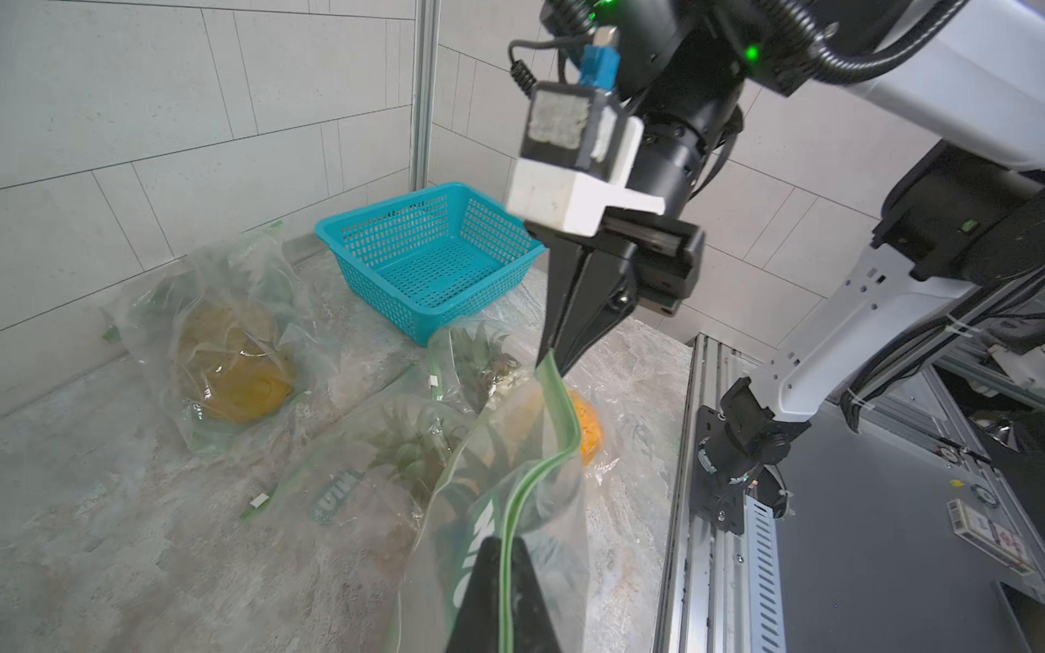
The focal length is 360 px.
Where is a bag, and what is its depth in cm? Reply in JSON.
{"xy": [226, 341], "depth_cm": 36.2}
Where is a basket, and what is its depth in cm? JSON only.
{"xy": [433, 250], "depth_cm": 75.6}
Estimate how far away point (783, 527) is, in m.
0.51
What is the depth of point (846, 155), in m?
0.55
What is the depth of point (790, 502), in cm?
53.7
